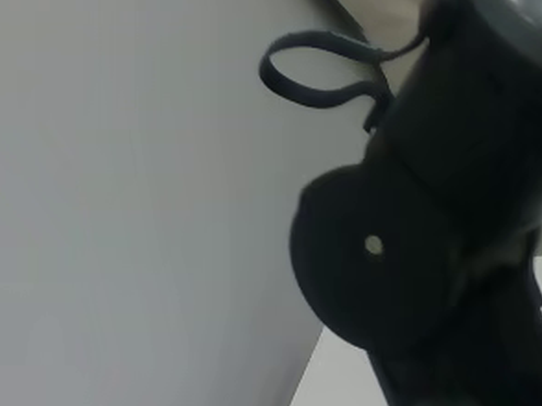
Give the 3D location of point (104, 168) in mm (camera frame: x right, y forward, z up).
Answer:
(-118, 811, 24)

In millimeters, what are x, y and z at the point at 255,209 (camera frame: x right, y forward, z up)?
(-13, 956, -5)

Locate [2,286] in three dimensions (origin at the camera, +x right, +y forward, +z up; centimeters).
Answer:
(-16.9, 72.1, -5.3)

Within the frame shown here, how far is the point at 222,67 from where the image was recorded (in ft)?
3.098

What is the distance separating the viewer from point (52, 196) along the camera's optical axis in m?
0.766

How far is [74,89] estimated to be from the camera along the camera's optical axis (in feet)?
2.616

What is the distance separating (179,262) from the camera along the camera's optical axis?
86.7 cm

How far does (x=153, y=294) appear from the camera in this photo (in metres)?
0.838

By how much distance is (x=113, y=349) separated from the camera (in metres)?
0.796

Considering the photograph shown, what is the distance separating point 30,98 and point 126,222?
117mm

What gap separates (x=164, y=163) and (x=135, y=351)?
0.487 feet

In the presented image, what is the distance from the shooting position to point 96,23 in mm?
824

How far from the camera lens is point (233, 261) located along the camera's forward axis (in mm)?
922

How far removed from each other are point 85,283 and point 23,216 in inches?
2.75

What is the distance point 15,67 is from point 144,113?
0.126 m

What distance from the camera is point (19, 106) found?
75.2 centimetres
